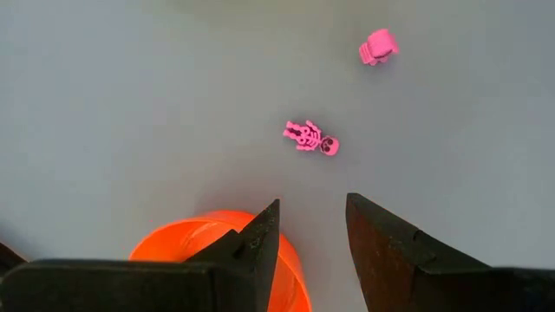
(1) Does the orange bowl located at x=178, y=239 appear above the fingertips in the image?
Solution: no
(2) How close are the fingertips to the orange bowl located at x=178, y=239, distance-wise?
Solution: 0.116 meters
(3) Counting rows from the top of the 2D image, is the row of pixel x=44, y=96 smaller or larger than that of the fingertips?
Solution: smaller
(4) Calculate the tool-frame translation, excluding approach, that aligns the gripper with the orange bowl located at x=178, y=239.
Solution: left by 0.079 meters, down by 0.060 meters
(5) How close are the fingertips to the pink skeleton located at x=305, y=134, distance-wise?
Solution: 0.071 meters
